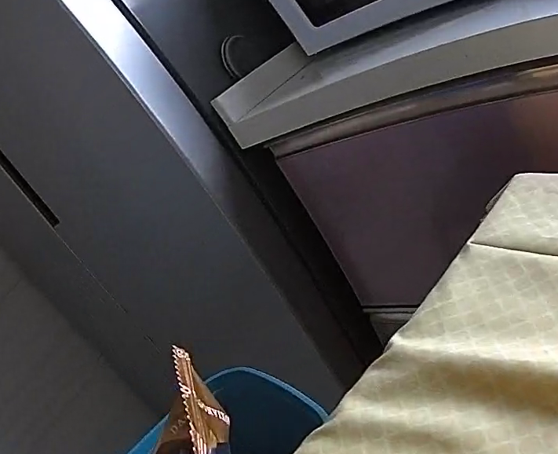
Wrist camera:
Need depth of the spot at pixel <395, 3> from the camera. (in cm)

64.8 cm

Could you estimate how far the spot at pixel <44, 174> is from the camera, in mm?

865 mm

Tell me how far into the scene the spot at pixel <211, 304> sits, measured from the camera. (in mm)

863 mm

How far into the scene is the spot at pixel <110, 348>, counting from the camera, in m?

1.323 m

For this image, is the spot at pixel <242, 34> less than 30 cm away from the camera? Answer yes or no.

no

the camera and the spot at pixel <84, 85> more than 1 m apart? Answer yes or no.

no

